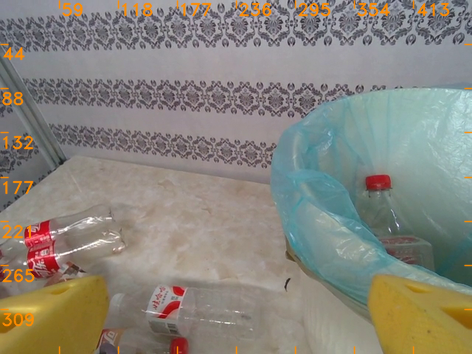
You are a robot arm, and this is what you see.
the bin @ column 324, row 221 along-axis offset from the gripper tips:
0.092 m
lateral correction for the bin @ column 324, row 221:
Right
